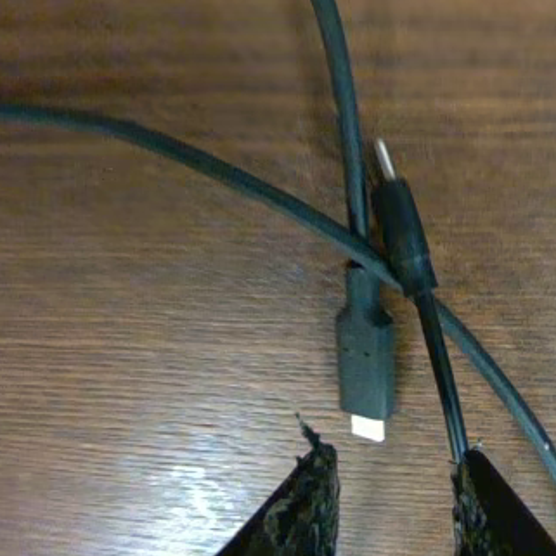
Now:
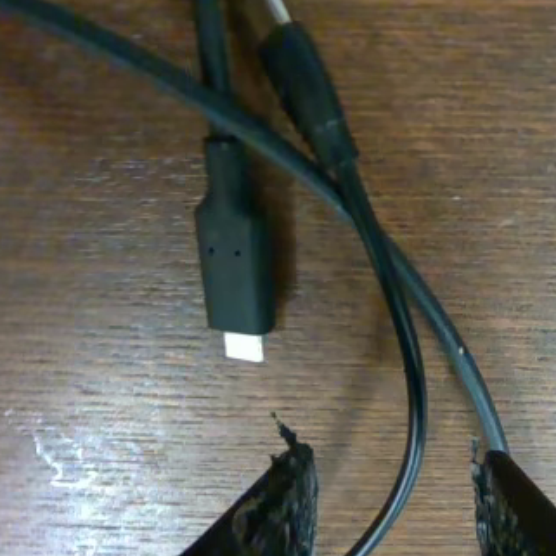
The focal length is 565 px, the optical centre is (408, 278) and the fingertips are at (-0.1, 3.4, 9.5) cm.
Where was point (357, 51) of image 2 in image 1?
[478, 182]
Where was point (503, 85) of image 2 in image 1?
out of view
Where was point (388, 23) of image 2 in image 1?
[503, 160]
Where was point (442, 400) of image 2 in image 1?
[536, 472]
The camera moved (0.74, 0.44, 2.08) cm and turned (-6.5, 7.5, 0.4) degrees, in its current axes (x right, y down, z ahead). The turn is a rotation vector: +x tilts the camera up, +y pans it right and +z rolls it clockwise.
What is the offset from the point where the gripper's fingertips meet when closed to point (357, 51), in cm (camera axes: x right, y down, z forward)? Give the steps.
Match in image 1: (478, 182)
Lens distortion: small
Corrected for the turn = (478, 182) rotated by (6.5, -7.5, -0.4) degrees = (404, 115)
Parallax in y = 115 - 51 = 64 px
Pixels from centre = 115 - 278 = -163 px
Depth = (focal length * move down - pixels from centre * move ahead) / parallax = (565 * 0.44 - (-163) * 2.08) / 64 = (248.6 - (-339.04)) / 64 = 587.64 / 64 = 9.2 cm
Right of the camera = (x - centre x) * depth / focal length = (357 - 408) * 9.2 / 565 = -0.8 cm
Down from the camera = (y - centre y) * depth / focal length = (51 - 278) * 9.2 / 565 = -3.7 cm
Offset = (right, down, depth) - fingertips = (-0.8, -3.7, 9.2) - (-0.1, 3.4, 9.5) = (-0.7, -7.1, -0.3) cm
Between the fingers? no
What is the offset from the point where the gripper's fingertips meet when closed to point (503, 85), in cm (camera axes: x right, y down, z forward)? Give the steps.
Match in image 1: out of view, so can't triangulate
Depth by eye ≈ 9.2 cm
Right of the camera = (x - centre x) * depth / focal length = (503 - 408) * 9.2 / 565 = 1.5 cm
Down from the camera = (y - centre y) * depth / focal length = (85 - 278) * 9.2 / 565 = -3.1 cm
Offset = (right, down, depth) - fingertips = (1.5, -3.1, 9.2) - (-0.1, 3.4, 9.5) = (1.6, -6.5, -0.3) cm
Between the fingers? no
